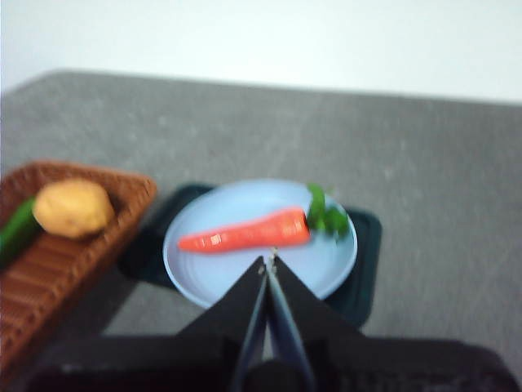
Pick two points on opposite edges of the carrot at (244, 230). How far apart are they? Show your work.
Physical size ~ 13.4 cm
Opposite edges: (180, 238), (306, 224)
Size in the image = sqrt((306 - 180)**2 + (238 - 224)**2) = 127 px
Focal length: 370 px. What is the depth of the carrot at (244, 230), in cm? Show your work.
Depth = focal length * physical size / size in the image = 370 * 13.4 / 127 = 39.0 cm
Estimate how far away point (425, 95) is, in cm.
69.2
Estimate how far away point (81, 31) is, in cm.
83.7
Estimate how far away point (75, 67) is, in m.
0.91
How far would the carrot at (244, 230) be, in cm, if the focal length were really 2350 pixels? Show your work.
Depth = focal length * physical size / size in the image = 2350 * 13.4 / 127 = 248.0 cm
